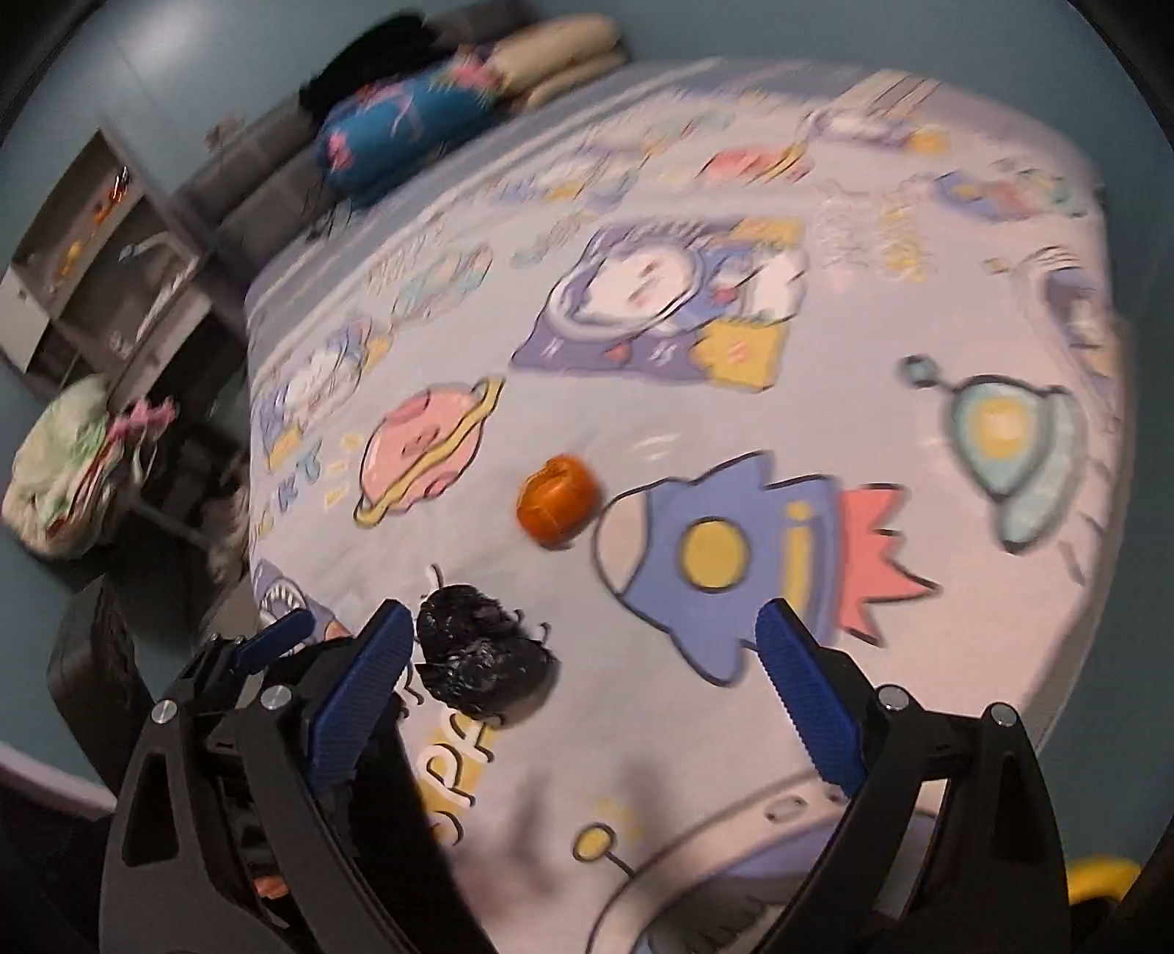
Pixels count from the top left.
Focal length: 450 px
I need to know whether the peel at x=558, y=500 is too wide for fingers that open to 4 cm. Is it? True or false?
True
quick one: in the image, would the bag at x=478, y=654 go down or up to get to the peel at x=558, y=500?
Up
